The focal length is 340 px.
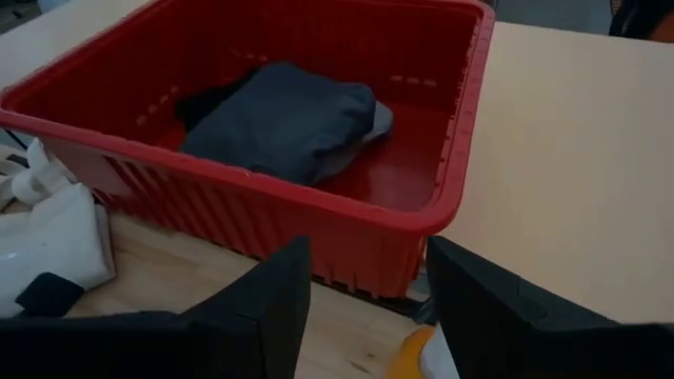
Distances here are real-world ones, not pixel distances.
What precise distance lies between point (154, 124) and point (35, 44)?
28.35 inches

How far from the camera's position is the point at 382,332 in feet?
1.482

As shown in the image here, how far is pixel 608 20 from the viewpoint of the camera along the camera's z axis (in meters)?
2.460

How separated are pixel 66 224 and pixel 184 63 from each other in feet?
1.161

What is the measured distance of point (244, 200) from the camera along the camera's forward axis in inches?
13.68

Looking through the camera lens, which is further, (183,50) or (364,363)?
(183,50)

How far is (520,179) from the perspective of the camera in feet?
1.956

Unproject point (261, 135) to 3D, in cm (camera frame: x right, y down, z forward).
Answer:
(-12.1, -8.7, 53.4)

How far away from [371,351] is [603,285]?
33.6 centimetres

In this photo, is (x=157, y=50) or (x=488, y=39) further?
(x=157, y=50)

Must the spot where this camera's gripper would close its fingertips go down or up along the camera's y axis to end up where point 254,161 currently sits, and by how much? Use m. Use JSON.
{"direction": "up", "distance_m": 0.062}

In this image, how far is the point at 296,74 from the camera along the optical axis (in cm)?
64.7

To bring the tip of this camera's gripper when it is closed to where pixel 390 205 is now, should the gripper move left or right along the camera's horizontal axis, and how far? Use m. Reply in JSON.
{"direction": "right", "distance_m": 0.070}

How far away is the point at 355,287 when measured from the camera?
0.444m

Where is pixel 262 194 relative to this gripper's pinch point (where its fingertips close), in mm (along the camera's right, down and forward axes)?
(-78, -16, 194)

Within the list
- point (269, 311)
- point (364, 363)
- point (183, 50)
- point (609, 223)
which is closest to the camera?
point (269, 311)

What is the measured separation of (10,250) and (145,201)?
0.895 feet

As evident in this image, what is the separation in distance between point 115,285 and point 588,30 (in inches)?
122.07

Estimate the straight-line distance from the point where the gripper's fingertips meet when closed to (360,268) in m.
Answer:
0.287

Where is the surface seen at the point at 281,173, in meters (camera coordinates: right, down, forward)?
(-0.078, -0.024, 0.464)

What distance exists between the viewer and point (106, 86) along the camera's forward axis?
0.533 metres

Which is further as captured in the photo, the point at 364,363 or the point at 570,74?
the point at 570,74

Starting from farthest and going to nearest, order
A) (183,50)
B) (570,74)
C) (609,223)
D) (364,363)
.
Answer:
(570,74) → (183,50) → (609,223) → (364,363)

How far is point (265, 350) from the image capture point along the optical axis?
0.204 ft

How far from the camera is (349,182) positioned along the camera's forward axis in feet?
1.880

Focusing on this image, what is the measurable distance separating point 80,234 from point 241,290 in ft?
2.018

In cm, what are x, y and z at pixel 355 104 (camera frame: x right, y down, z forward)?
(2.4, -12.8, 50.6)
